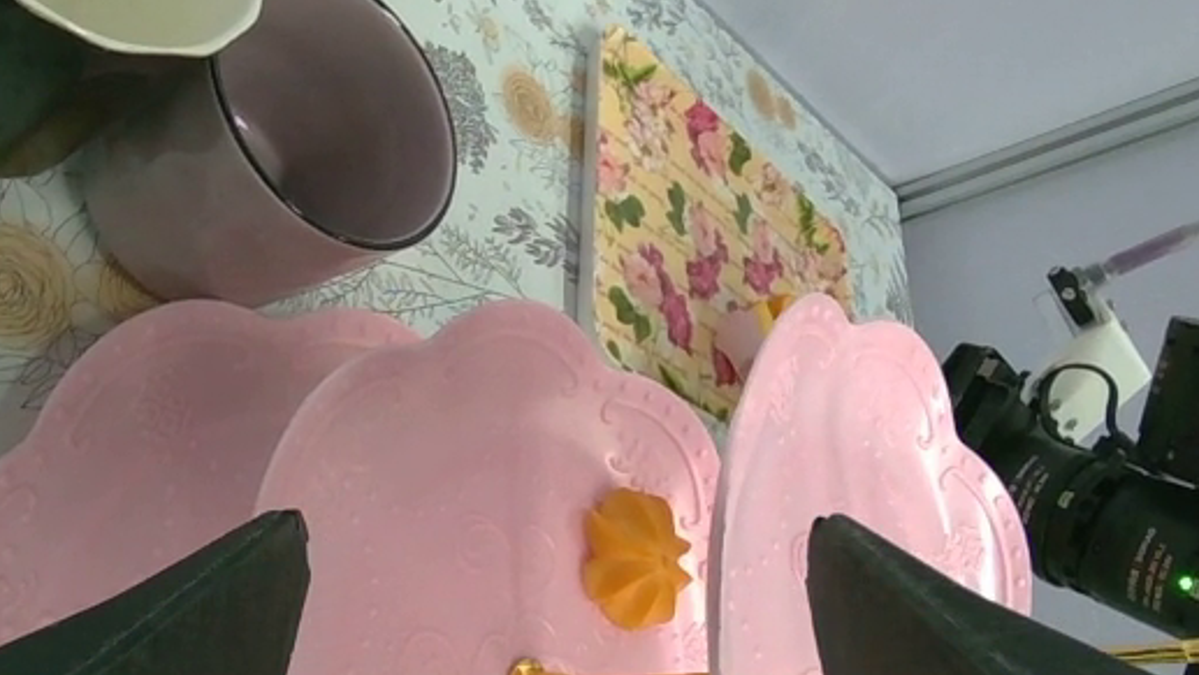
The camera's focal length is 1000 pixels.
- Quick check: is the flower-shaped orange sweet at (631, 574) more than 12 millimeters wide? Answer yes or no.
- Yes.
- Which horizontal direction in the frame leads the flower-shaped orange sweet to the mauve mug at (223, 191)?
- Left.
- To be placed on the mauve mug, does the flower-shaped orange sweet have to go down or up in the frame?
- Up.
